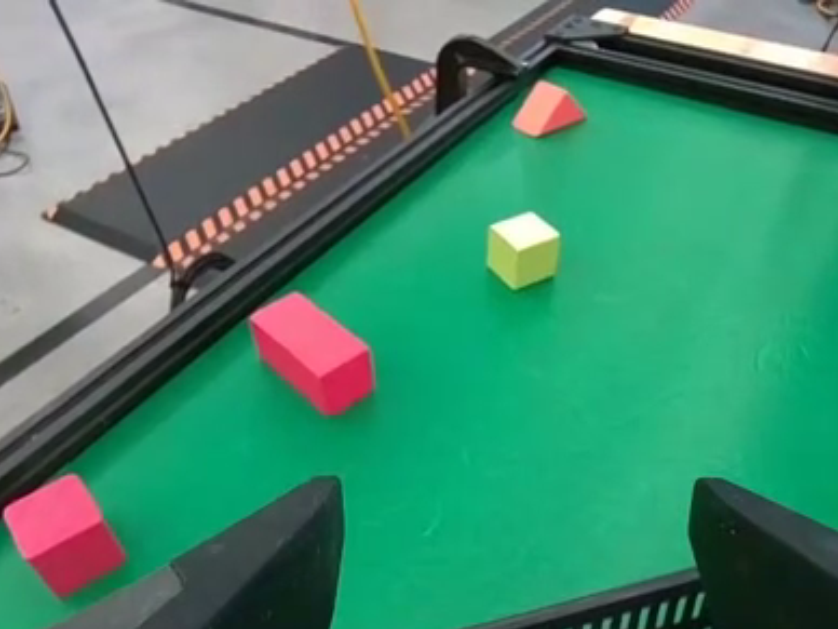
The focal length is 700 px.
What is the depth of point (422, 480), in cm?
32.3
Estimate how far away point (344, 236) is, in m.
0.454
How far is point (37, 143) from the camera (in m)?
2.282
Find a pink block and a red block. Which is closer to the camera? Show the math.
Pink block: at (63, 537), depth ≈ 26.7 cm
Red block: at (316, 355), depth ≈ 33.8 cm
Compare the depths: 26.7 < 33.8
Answer: pink block
